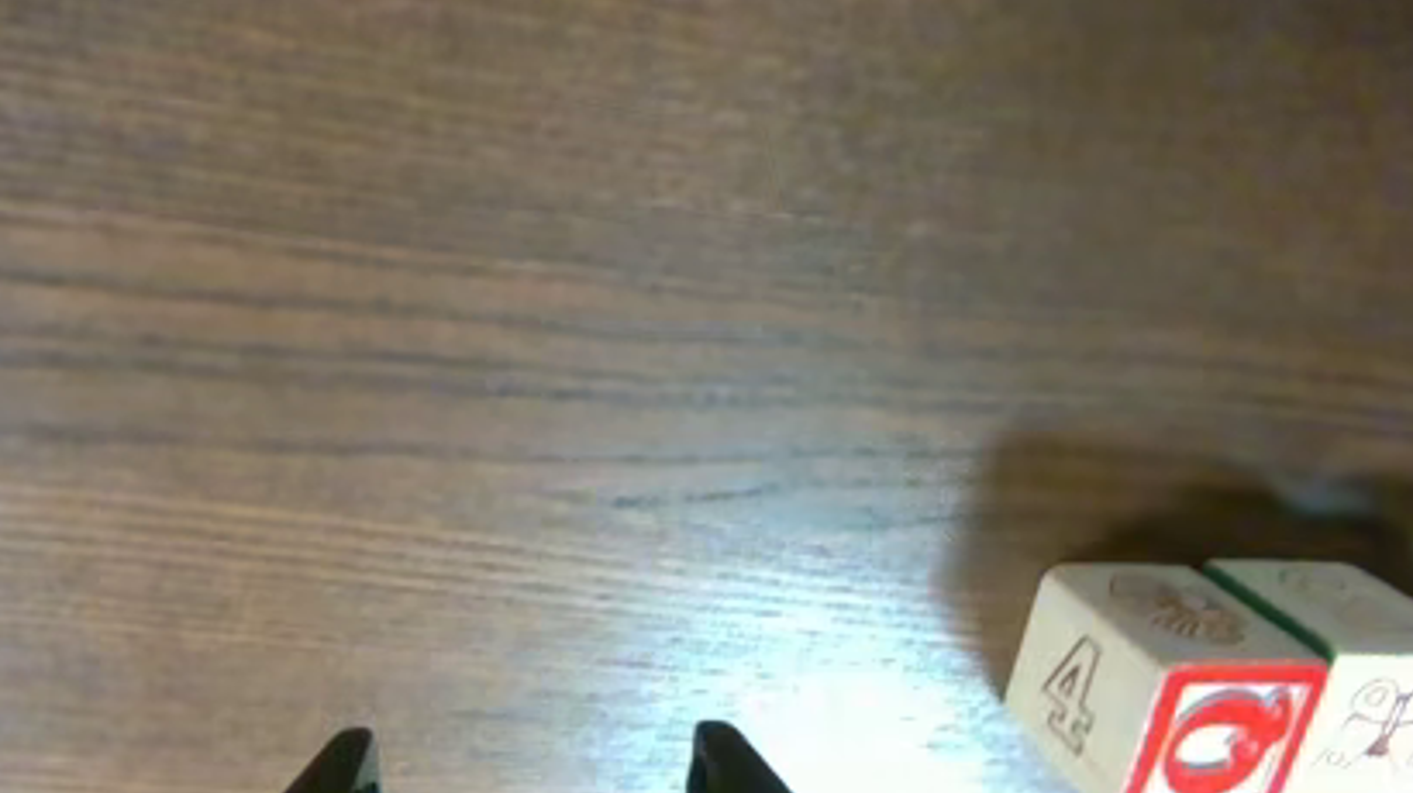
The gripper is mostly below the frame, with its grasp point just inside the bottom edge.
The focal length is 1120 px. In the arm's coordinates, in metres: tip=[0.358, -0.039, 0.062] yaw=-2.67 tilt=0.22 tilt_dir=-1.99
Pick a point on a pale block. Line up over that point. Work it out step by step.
Pale block: at (1411, 663)
Going straight down, the gripper lands at: (451, 469)
Gap right in the image ≈ 0.145 m
Gap up in the image ≈ -0.030 m
Image right, in the arm's axes = (cos(yaw), sin(yaw)) = (cos(-2.67), sin(-2.67)) = (-0.891, -0.454)
Image up, in the arm's axes = (-sin(yaw), cos(yaw)) = (0.454, -0.891)
Move = gap right * image right + gap up * image up = 0.145 * (-0.891, -0.454) + (-0.030) * (0.454, -0.891) = (-0.143, -0.039) m
New position = tip + move = (0.358, -0.039) + (-0.143, -0.039) = (0.215, -0.078) m
Length of the move = sqrt((-0.143)^2 + (-0.039)^2) = 0.148 m
Lined up before moving (within 0.02 m)? 0.148 >= 0.02, so no
